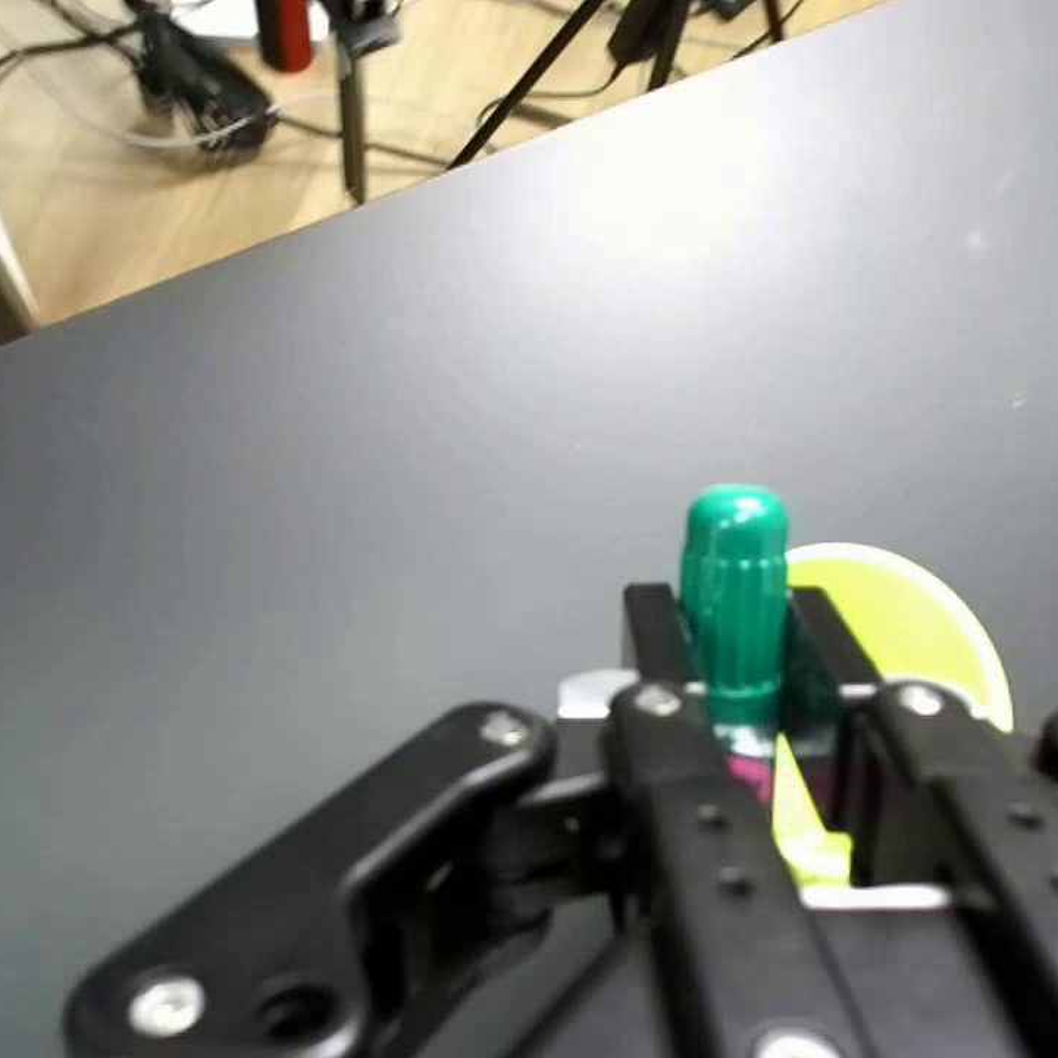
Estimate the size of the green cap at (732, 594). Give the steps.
True size ≈ 3.6 cm
Edges: (727, 725), (737, 486)
Apparent size = √((737 - 727)² + (725 - 486)²) = 239 px
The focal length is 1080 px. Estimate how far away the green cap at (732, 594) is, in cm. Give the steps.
Distance from the camera = focal length · true size / apparent size = 1080 · 3.6 / 239 = 16.3 cm
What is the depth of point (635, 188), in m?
0.436
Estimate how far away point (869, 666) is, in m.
0.140
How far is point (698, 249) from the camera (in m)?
0.431
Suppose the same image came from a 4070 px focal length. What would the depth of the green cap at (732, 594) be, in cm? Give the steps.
Distance from the camera = focal length · true size / apparent size = 4070 · 3.6 / 239 = 61.3 cm
